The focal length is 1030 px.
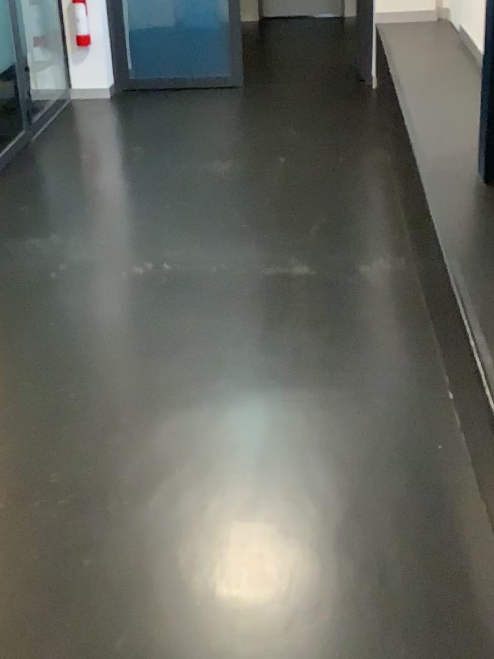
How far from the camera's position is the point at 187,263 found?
183 inches

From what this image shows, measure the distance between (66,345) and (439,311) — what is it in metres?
1.42

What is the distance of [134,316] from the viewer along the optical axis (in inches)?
161

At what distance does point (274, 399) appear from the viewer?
11.1ft

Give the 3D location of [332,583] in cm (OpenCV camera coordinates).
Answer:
(20, 59, 247)

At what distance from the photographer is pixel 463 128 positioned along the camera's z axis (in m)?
4.89

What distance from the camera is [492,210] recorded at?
12.3ft

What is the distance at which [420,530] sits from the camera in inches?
104

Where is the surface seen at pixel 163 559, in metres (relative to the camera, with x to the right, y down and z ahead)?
(-0.21, 0.56, 2.58)

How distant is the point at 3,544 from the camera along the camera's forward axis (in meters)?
2.66

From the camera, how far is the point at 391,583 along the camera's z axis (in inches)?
96.6

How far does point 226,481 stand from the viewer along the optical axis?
114 inches

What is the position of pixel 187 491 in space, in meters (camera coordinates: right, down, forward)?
(-0.16, 0.44, 2.87)
